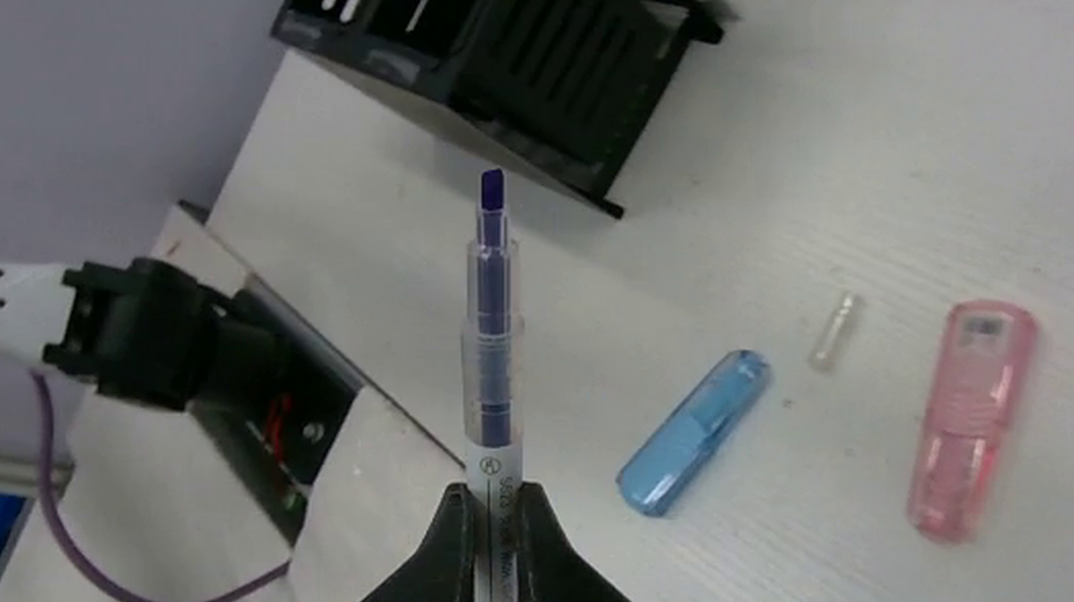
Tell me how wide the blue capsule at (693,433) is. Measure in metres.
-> 0.024 m
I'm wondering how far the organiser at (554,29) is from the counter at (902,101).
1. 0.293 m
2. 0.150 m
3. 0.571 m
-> 2. 0.150 m
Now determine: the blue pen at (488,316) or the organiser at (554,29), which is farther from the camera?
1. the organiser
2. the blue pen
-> 1. the organiser
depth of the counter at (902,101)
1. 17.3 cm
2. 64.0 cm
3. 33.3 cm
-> 3. 33.3 cm
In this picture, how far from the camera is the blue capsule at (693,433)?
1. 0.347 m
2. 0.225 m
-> 1. 0.347 m
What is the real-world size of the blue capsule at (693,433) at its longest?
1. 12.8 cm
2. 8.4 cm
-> 2. 8.4 cm
